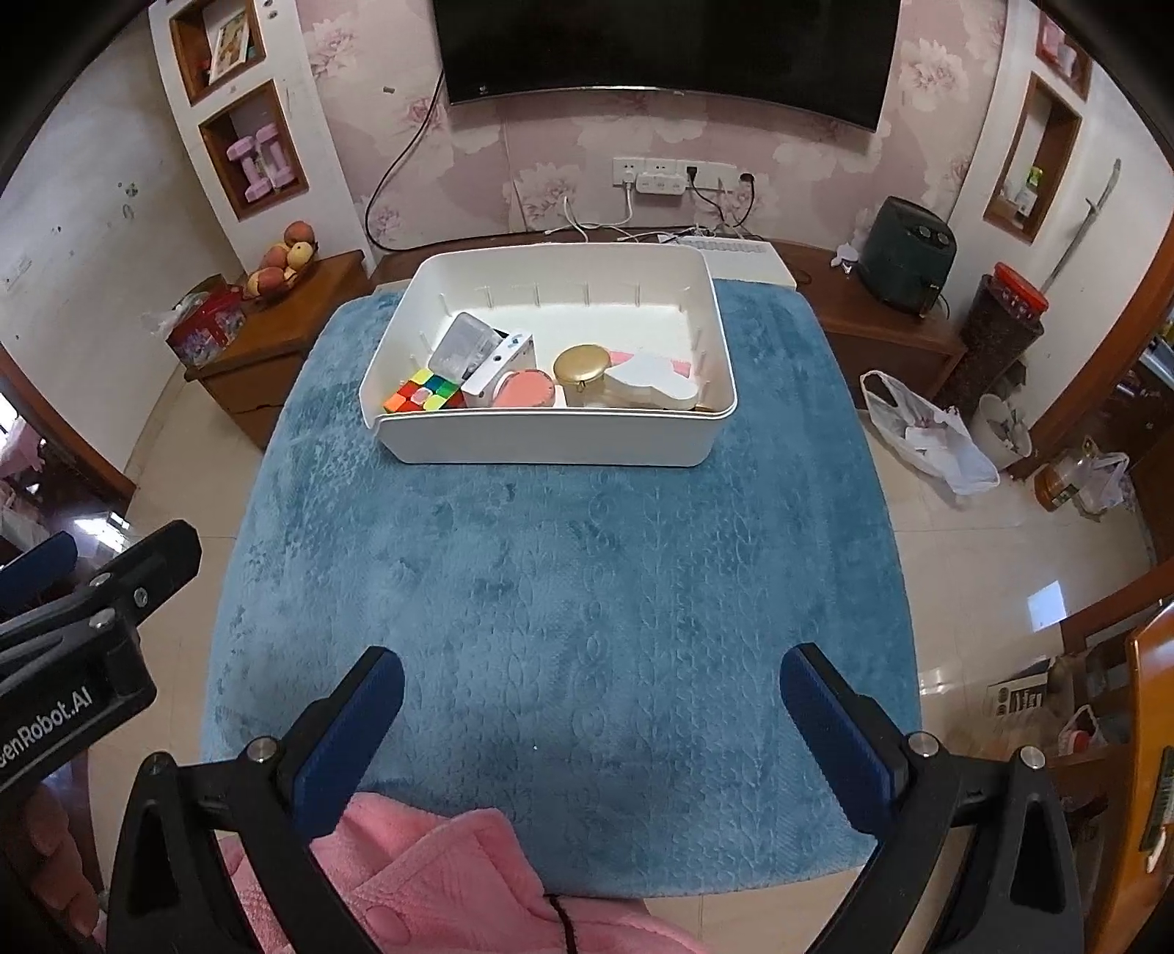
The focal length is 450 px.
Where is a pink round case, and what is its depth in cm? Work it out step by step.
Location: (523, 390)
Edges: (500, 388), (554, 388)
Size in pixels = 554 - 500 = 54 px
Real size ≈ 4.7 cm
Distance = focal length * real size / size in pixels = 450 * 4.7 / 54 = 39.2 cm
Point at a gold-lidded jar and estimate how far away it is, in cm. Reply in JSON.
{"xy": [584, 371], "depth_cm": 38.8}
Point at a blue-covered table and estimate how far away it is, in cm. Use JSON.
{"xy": [558, 588], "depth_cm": 34.5}
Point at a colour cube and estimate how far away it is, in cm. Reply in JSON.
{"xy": [426, 391], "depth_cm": 37.2}
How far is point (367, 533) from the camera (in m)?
0.371
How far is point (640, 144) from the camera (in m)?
0.861
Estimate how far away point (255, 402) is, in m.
0.970
